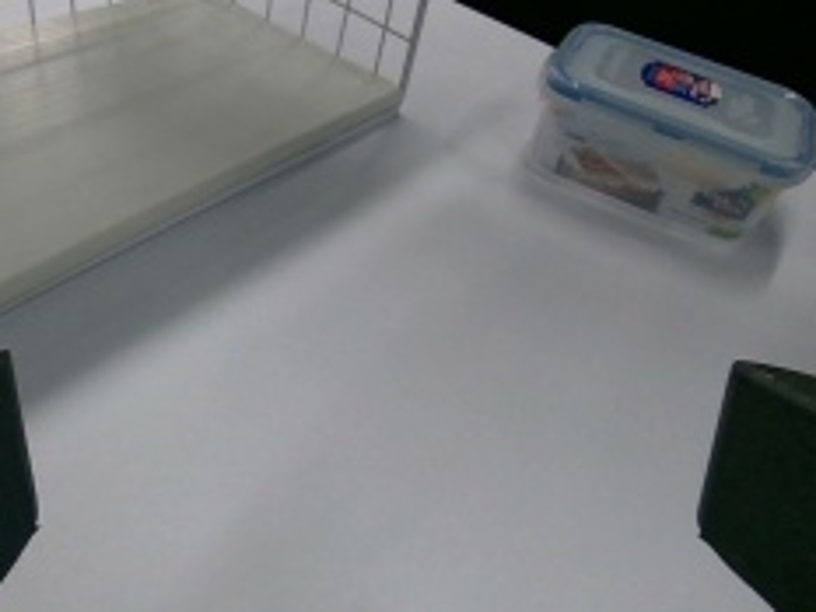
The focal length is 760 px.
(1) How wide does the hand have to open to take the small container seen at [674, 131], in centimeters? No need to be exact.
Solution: Maybe 12 centimeters.
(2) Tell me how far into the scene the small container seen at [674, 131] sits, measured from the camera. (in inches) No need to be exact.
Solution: About 13 inches from the camera.
